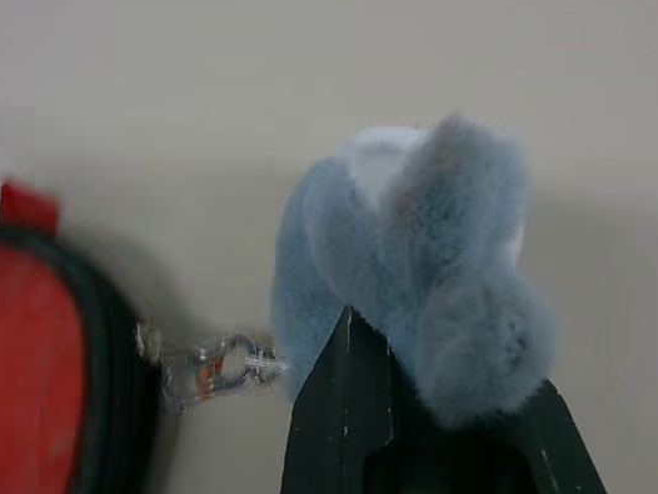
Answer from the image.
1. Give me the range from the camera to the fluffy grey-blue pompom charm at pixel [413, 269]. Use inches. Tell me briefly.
Around 2.6 in.
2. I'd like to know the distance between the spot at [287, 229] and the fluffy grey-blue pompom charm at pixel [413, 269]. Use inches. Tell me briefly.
Estimated: 1.8 in.
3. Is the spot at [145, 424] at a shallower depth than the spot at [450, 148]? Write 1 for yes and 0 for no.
0
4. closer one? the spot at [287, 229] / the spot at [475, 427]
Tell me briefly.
Should be the spot at [475, 427].
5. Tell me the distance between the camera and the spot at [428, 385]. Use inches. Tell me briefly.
About 2.4 in from the camera.
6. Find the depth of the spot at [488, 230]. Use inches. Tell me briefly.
Its depth is about 2.4 in.
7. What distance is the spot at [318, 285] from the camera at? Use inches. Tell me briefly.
Somewhere near 3.5 in.
